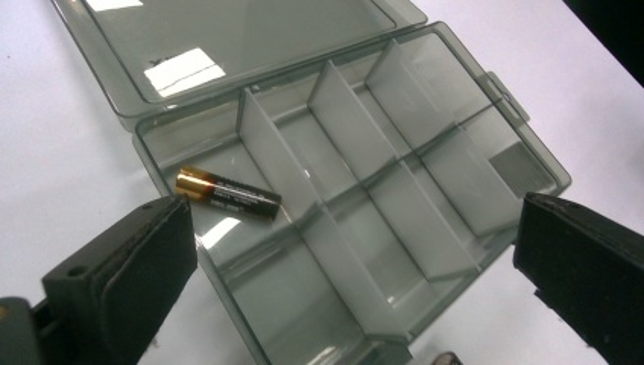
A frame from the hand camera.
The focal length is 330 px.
How much length does the battery at [228, 195] have, in mm? A rough figure will do. Number only.
=> 48
To pick up the battery at [228, 195], how wide is it across, in mm? A rough figure will do. Number only.
=> 14
depth of the battery at [228, 195]
Answer in mm. A rough figure will do. Number only.
=> 155
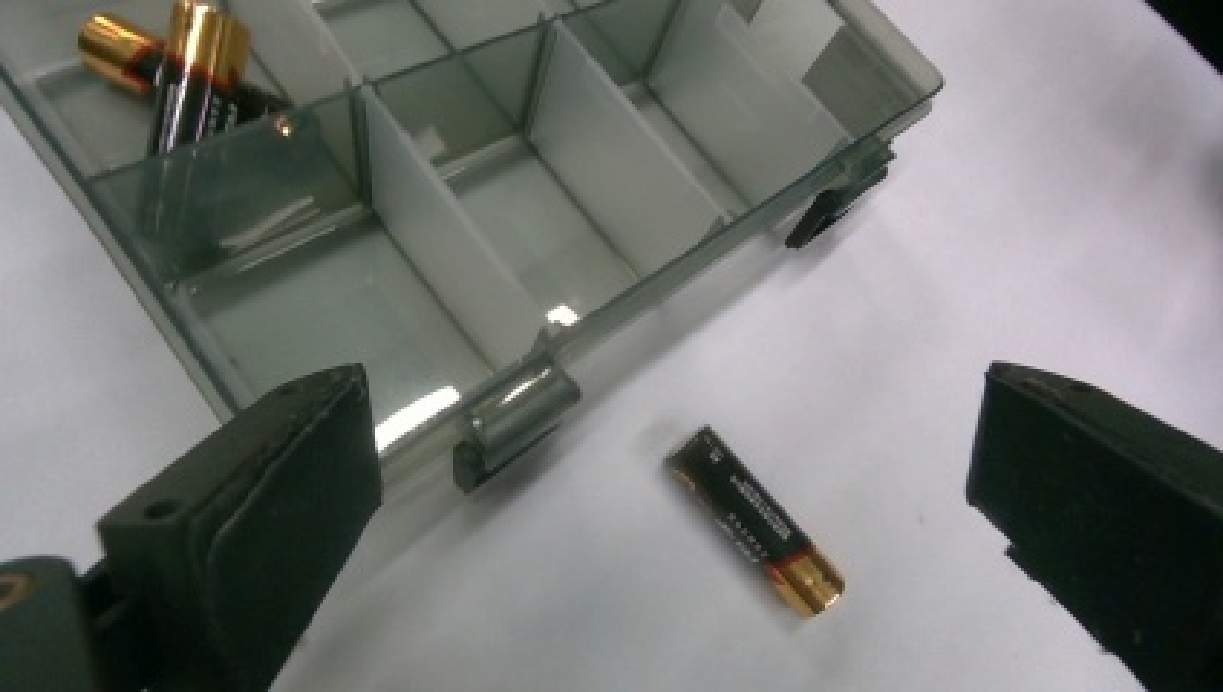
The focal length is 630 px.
depth of the battery at [754, 520]
Answer in mm. A rough figure will do. Number only.
=> 144
